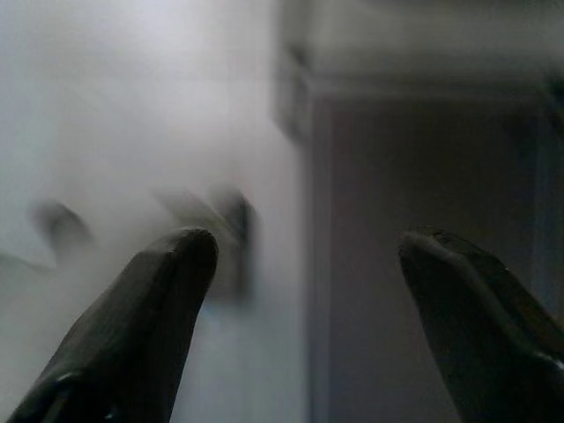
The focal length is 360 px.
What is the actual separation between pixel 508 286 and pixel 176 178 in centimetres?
61.6

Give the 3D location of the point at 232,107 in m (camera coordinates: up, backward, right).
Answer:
(0.174, -0.621, -0.087)

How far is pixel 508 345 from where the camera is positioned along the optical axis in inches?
2.38

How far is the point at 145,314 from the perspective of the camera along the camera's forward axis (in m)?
0.062

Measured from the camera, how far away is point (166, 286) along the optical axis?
2.72 inches

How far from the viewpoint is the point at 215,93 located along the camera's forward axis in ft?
2.034

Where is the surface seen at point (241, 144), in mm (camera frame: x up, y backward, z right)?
(109, -626, -72)

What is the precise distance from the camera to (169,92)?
0.622 m

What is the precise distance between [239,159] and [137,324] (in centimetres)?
58.0

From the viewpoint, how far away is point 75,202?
635 mm

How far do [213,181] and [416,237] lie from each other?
563 mm

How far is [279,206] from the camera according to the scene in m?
0.627

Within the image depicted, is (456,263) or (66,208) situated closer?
(456,263)

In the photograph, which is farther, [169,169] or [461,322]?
[169,169]

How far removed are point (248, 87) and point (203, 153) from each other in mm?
139

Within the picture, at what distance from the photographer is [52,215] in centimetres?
63.5

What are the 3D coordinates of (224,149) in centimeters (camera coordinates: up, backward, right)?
(10.2, -62.8, -10.2)

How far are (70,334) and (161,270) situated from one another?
0.019 meters

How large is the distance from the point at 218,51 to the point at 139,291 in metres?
0.621

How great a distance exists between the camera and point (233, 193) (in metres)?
0.633
